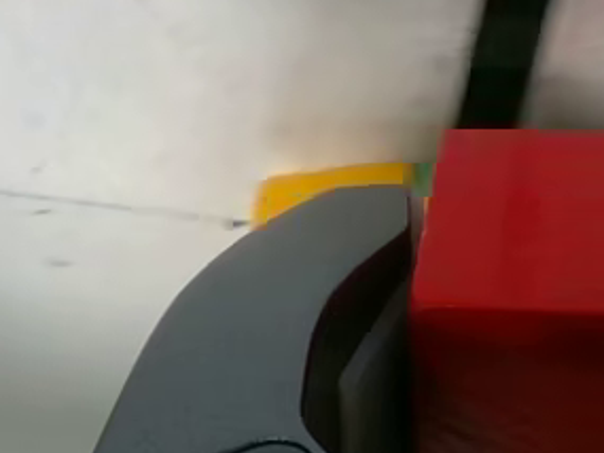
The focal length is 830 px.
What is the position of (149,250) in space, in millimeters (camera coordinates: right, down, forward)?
(-42, 7, 237)

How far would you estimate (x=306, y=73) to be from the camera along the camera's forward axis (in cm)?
20.5

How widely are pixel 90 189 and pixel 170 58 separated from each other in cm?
4.5

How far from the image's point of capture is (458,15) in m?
0.19

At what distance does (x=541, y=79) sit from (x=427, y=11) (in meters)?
0.03

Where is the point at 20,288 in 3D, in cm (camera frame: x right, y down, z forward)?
(-8.0, 1.8, 24.6)

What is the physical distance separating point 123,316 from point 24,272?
3.0cm

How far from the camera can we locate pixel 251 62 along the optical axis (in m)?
0.20

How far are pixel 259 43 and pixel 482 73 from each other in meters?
0.05

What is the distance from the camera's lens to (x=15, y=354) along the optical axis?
261 millimetres

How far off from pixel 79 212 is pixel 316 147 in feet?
0.22

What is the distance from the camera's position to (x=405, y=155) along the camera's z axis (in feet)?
0.70

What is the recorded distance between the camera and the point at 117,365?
26.1 centimetres

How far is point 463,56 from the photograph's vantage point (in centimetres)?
20.0

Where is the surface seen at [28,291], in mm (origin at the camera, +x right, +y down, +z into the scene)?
(-78, 19, 247)

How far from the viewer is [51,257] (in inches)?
9.43

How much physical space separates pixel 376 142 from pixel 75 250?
90 millimetres

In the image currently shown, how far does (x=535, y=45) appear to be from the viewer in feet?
0.65
